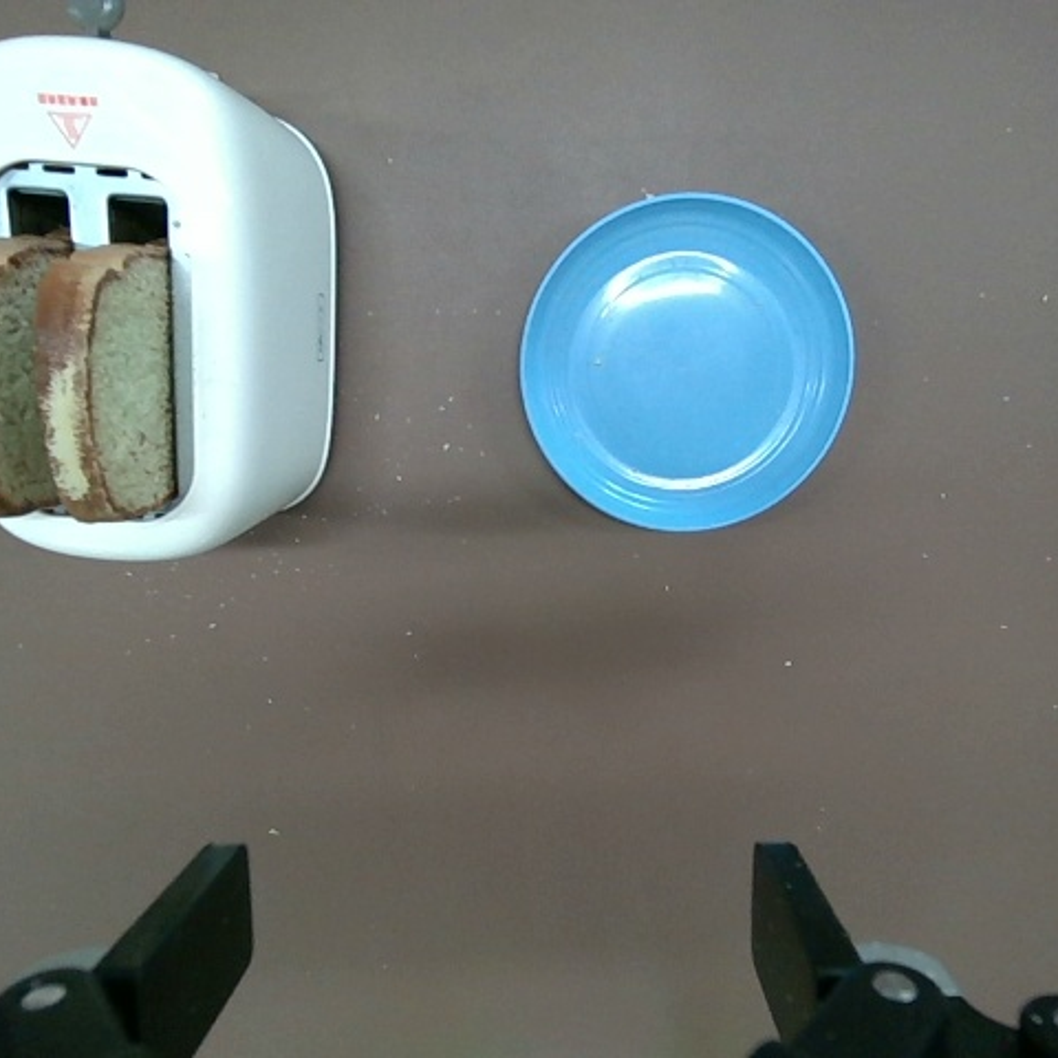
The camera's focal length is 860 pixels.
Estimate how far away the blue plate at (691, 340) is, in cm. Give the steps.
Real size ≈ 19.5 cm
Opposite edges: (686, 195), (686, 530)
Size in the image = 530 - 195 = 335 px
Distance from the camera = focal length × real size / size in the image = 860 × 19.5 / 335 = 50.1 cm
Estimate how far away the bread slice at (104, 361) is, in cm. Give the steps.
Real size ≈ 10.1 cm
Opposite edges: (102, 248), (109, 519)
Size in the image = √((109 - 102)² + (519 - 248)²) = 271 px
Distance from the camera = focal length × real size / size in the image = 860 × 10.1 / 271 = 32.1 cm
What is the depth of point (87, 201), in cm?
35.7
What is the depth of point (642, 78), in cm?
49.0
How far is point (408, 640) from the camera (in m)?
0.571
